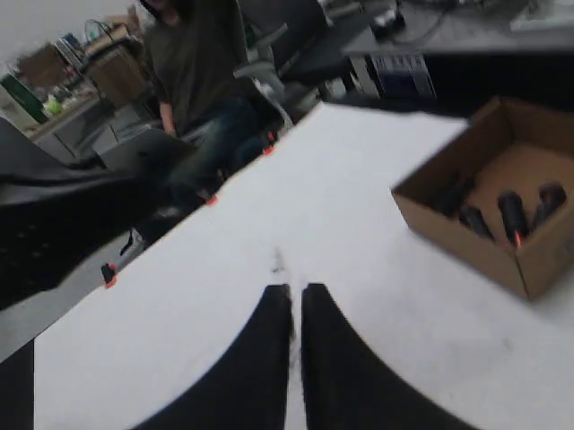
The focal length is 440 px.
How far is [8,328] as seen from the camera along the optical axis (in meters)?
2.21

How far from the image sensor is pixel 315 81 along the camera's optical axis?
194.6 centimetres

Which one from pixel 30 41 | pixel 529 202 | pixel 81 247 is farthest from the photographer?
pixel 30 41

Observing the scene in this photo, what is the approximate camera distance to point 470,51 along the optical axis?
0.56 m

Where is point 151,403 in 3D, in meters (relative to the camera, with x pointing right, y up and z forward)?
(-0.140, -0.206, 0.439)

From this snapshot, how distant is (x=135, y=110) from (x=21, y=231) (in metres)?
2.13

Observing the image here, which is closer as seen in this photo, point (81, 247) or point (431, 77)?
point (81, 247)

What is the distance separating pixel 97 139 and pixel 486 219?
7.001ft

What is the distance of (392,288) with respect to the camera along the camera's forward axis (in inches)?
16.26

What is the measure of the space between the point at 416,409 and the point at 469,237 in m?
0.31

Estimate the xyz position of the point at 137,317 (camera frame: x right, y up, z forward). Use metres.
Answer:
(-0.200, -0.157, 0.569)

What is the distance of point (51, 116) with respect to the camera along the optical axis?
2.51m

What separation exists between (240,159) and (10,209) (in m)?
1.37

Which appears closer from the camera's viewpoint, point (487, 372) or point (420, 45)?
point (487, 372)

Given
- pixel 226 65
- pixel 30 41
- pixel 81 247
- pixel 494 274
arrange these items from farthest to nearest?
1. pixel 30 41
2. pixel 226 65
3. pixel 494 274
4. pixel 81 247

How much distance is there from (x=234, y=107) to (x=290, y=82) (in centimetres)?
47.4

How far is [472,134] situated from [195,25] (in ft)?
5.19

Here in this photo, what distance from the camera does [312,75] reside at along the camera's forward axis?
1934mm

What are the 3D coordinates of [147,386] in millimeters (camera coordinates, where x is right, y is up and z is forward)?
(-151, -198, 460)

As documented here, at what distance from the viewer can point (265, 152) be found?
2.630ft

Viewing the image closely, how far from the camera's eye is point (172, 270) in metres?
0.62

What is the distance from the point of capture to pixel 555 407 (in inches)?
11.00
